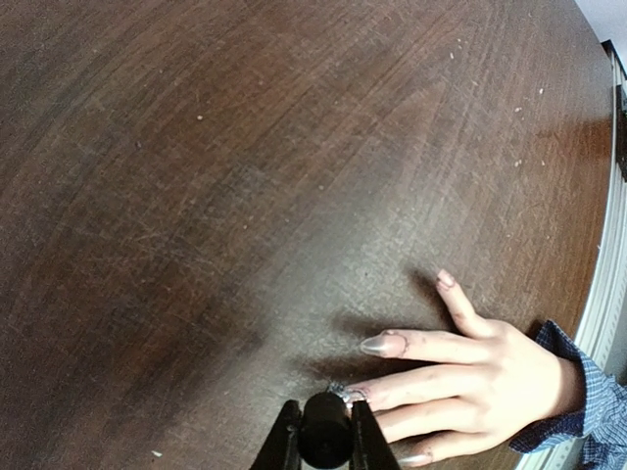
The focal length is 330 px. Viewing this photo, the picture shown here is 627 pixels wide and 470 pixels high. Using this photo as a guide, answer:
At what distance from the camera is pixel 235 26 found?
0.131 metres

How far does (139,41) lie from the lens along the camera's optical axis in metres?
0.113

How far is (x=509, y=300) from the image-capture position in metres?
0.203

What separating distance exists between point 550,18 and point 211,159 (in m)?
0.431

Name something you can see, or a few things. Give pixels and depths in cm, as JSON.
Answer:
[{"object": "black brush cap", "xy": [325, 433], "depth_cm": 7.3}]

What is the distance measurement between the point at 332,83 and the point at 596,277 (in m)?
0.340

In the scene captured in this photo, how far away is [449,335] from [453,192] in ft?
0.267

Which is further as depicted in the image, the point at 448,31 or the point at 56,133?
the point at 448,31

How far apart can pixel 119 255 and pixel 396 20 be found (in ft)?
0.654

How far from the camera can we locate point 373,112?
0.160m

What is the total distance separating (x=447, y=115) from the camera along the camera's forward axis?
0.595 feet

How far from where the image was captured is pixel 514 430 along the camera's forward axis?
16.9cm

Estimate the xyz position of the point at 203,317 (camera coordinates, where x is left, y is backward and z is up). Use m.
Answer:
(0.048, -0.126, -0.030)

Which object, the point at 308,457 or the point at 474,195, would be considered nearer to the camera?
the point at 308,457

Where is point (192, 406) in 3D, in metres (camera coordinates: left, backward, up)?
(0.055, -0.123, -0.069)

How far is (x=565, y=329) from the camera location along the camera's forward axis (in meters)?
0.243

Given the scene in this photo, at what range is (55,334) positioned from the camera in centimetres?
10.1

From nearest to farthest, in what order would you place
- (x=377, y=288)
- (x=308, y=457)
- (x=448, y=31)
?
(x=308, y=457) → (x=377, y=288) → (x=448, y=31)
